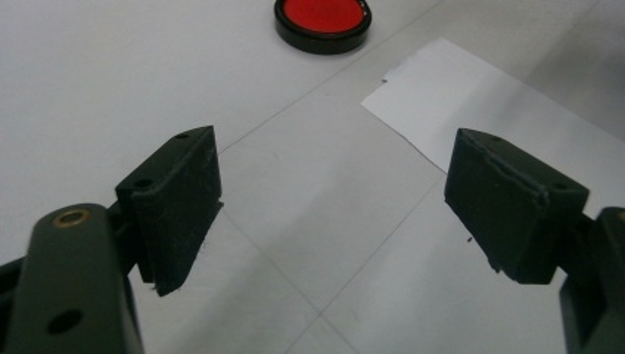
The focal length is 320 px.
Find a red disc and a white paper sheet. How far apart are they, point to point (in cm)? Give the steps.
Red disc: pixel (326, 16), depth ≈ 21.8 cm
White paper sheet: pixel (445, 92), depth ≈ 20.7 cm
Difference across the image ≈ 9.4 cm
Depth difference = 21.8 − 20.7 = 1.1 cm
Distance = √(difference across the image² + depth difference²) = √(9.4² + 1.1²) = 9.5 cm
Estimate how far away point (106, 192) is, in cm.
15.1
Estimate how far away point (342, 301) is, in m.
0.134
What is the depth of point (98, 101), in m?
0.179
